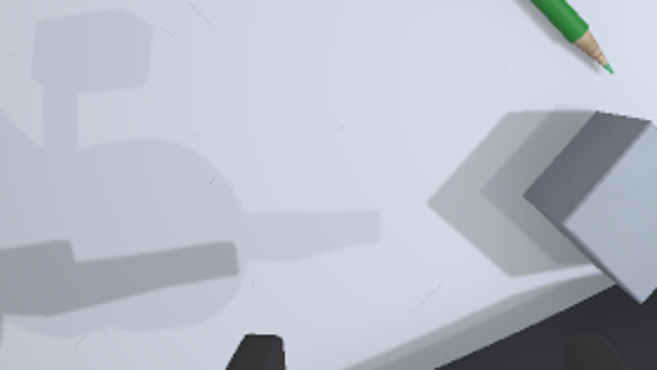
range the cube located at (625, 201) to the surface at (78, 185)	0.214m
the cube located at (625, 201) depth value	0.171m
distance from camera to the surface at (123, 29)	0.214m
